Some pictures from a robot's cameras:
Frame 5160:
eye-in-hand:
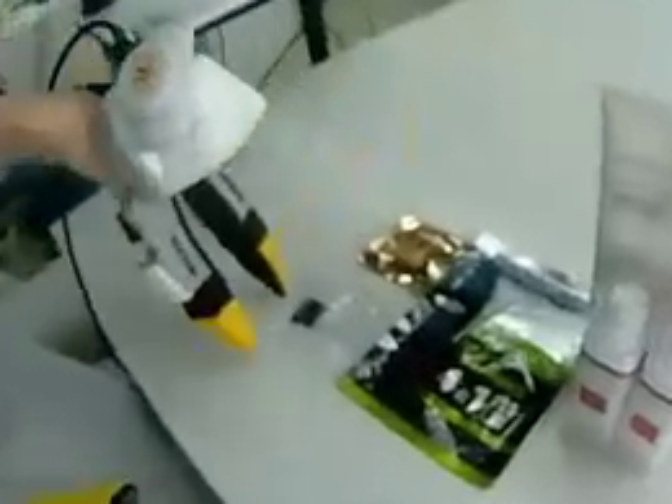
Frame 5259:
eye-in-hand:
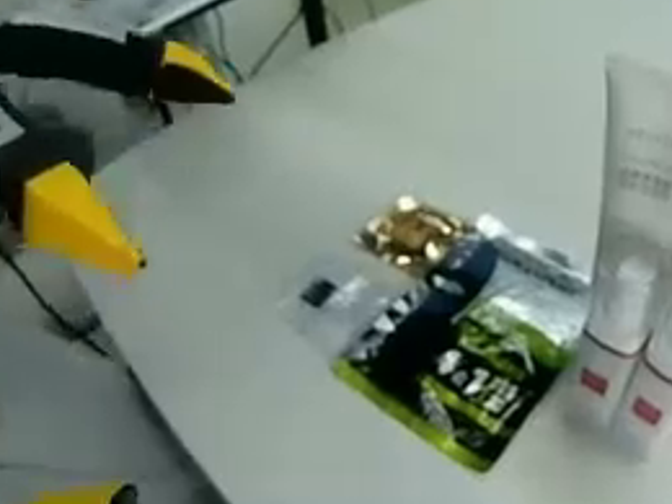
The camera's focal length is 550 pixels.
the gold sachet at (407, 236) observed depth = 397 mm
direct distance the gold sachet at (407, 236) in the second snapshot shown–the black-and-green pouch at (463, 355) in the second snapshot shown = 113 mm
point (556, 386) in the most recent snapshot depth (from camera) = 284 mm
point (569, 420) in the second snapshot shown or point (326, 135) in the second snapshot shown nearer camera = point (569, 420) in the second snapshot shown
